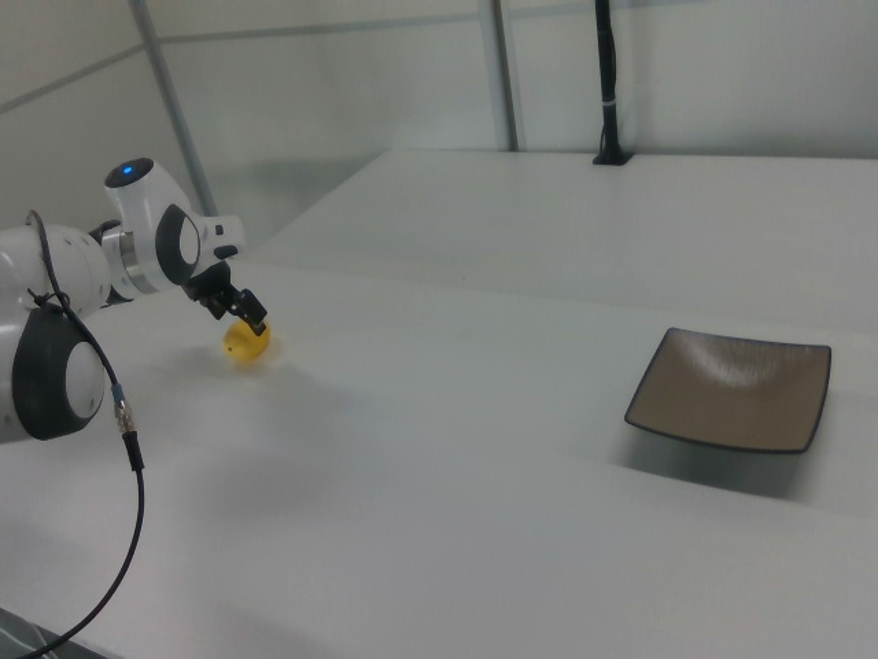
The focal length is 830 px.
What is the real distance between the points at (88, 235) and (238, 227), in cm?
35.6
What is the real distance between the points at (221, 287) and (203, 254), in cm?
8.0
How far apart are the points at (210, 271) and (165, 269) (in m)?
0.162
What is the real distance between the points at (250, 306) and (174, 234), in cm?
22.2
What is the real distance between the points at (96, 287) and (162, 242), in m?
0.222
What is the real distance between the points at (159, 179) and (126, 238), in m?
0.095
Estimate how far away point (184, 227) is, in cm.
111.2
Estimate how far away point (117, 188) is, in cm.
109.3
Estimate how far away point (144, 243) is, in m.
1.071
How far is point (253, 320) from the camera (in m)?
1.300
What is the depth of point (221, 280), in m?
1.265
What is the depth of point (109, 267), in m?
0.895
